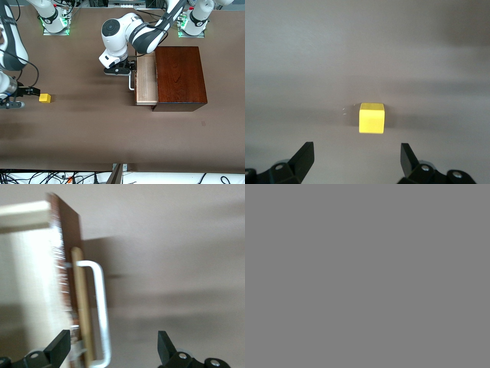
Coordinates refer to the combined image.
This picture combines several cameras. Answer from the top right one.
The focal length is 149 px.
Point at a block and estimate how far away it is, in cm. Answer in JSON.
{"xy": [371, 118], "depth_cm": 28.6}
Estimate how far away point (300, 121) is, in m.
0.35
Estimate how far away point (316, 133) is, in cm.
35.3
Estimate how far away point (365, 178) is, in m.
0.38
